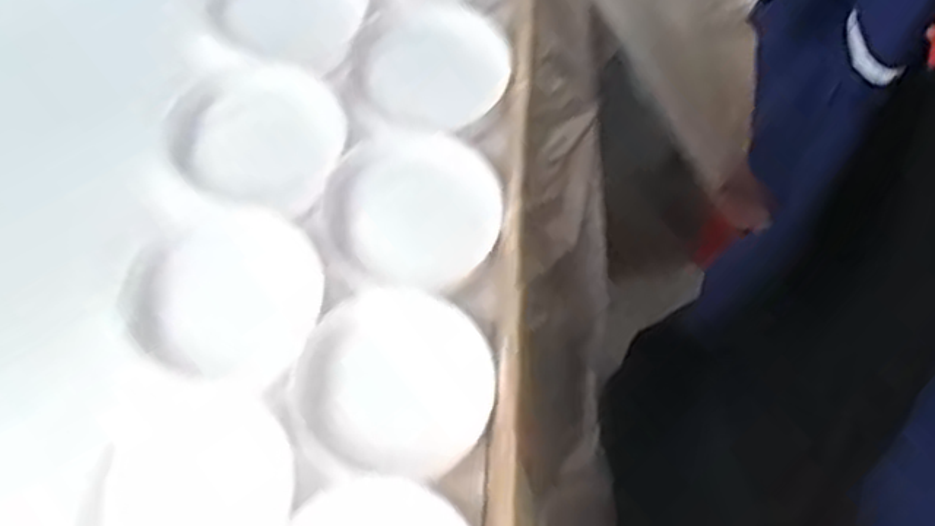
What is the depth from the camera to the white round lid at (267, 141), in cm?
46.2
